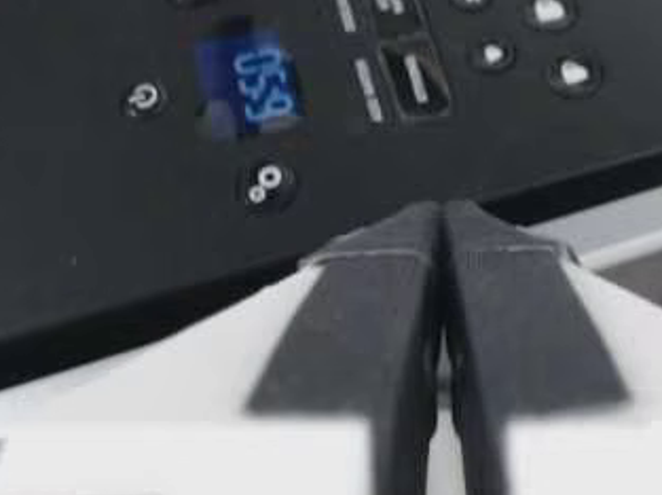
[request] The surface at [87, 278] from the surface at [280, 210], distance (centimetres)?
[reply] 4 cm
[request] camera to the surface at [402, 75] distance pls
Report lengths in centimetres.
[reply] 25 cm
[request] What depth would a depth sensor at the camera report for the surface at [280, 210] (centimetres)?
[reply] 24 cm
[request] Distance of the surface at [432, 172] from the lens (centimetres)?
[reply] 24 cm
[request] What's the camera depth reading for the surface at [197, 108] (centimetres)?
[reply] 25 cm
